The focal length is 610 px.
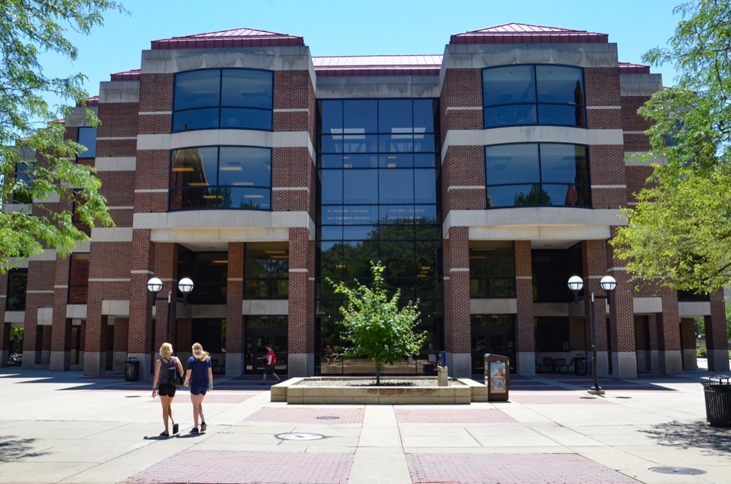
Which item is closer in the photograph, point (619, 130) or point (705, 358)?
point (619, 130)

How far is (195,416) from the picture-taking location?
472 inches

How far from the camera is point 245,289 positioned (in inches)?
1163

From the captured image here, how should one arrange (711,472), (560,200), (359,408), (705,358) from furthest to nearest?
(705,358), (560,200), (359,408), (711,472)

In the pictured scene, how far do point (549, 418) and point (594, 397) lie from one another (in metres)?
5.72

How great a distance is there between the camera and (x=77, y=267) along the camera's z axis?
3341 centimetres

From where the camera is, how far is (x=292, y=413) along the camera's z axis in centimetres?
1516

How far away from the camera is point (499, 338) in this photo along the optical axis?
29594 mm

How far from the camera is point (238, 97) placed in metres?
27.4

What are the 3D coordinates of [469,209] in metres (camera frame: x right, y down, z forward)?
(4.54, -1.43, 26.59)

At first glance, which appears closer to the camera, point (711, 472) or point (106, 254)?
point (711, 472)

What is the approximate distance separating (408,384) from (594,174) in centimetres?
1354

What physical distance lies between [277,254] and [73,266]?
484 inches

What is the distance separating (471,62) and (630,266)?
1402cm

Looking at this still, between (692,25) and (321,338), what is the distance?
21.3 m

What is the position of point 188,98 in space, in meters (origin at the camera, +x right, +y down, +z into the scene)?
(-8.04, -6.52, 27.61)

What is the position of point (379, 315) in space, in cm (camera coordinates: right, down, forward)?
(43, 229, 1900)

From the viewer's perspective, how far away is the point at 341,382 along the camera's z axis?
20594 millimetres

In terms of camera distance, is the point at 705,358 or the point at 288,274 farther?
the point at 705,358

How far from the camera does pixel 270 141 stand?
1069 inches

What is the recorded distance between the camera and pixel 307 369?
1054 inches

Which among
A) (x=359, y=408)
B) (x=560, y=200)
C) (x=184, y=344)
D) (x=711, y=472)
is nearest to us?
(x=711, y=472)

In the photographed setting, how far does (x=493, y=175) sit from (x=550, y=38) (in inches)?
336
